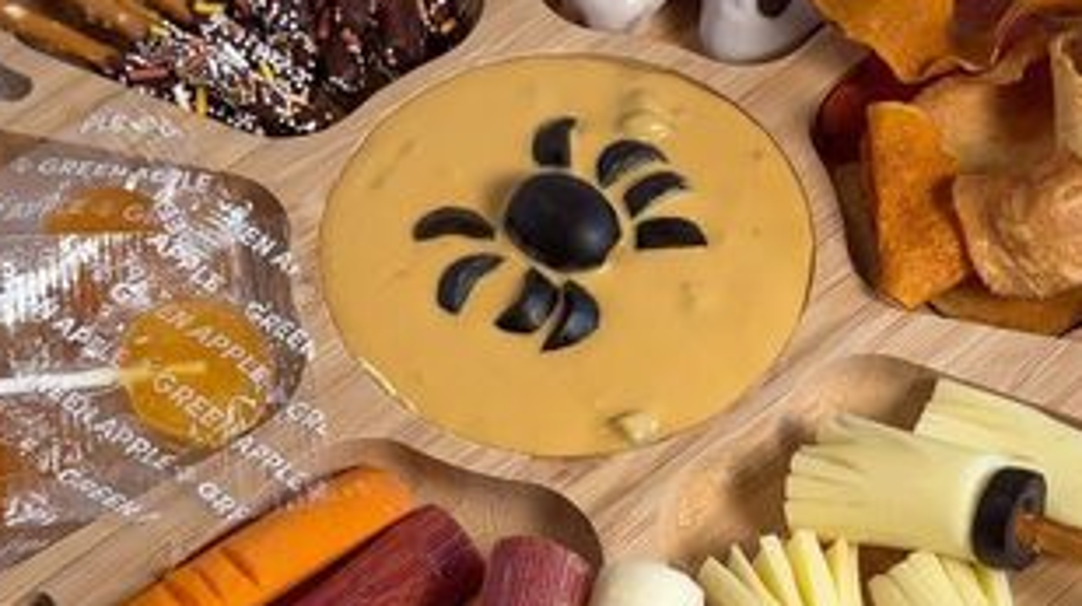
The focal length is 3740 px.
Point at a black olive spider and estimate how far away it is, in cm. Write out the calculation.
Location: (565, 232)
Opposite edges: (439, 303), (670, 169)
Apparent span = sqrt((670 - 439)^2 + (303 - 169)^2) = 267 px
True span: about 5.2 cm
Depth = focal length * true span / apparent span = 3740 * 5.2 / 267 = 72.8 cm
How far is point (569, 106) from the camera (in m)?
0.750
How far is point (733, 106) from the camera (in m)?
0.752
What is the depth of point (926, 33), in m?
0.740
